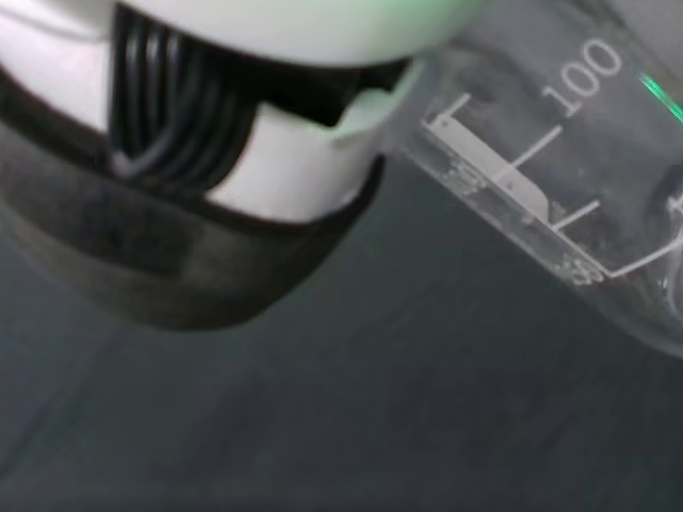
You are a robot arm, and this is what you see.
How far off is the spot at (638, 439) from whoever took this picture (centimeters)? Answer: 20.9 cm
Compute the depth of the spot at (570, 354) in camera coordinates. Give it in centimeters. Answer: 23.8 cm
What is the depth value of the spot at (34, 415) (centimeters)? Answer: 40.1 cm
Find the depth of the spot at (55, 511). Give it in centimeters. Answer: 34.2 cm
